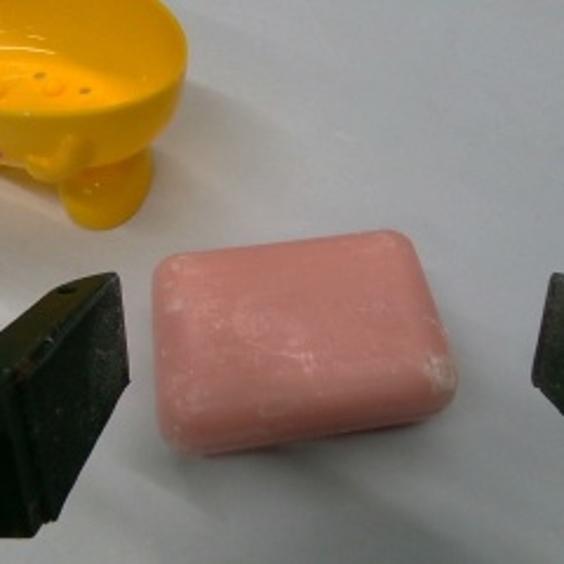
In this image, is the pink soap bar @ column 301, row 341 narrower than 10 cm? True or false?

True

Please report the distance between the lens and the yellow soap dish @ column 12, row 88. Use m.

Estimated at 0.18 m.

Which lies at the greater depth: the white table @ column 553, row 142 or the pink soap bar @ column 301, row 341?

The farther one is the white table.

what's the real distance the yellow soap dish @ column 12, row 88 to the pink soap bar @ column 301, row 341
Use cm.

~14 cm

